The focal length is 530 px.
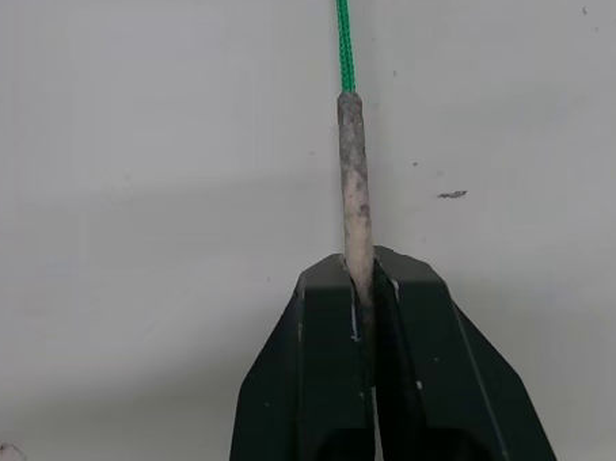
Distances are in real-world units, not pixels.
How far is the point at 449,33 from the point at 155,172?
0.236ft

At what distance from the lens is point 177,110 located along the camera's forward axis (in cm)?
11.4

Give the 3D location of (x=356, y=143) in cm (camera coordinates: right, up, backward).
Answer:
(0.9, 1.6, -9.9)

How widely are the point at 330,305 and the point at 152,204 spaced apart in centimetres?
5.3

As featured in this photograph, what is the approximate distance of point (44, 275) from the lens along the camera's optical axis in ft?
0.355

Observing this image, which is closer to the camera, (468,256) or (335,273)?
(335,273)

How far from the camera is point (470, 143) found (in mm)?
114

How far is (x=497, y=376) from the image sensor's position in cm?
6.6

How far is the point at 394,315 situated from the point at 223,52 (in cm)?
7.3

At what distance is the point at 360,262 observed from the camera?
88mm

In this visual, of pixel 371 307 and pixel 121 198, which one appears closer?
pixel 371 307

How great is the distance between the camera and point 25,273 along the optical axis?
0.108 meters

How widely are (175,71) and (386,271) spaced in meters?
0.068

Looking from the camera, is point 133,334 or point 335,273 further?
point 133,334

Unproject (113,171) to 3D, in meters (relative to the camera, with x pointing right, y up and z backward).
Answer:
(-0.041, 0.012, -0.112)

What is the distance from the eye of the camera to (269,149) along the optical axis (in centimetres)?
11.3

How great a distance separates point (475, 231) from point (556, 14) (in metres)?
0.058

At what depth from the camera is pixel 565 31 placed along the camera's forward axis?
12.3cm

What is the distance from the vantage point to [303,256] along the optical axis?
0.108m

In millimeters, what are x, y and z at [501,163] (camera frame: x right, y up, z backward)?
(41, 14, -114)

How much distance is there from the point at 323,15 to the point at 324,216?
0.152 feet
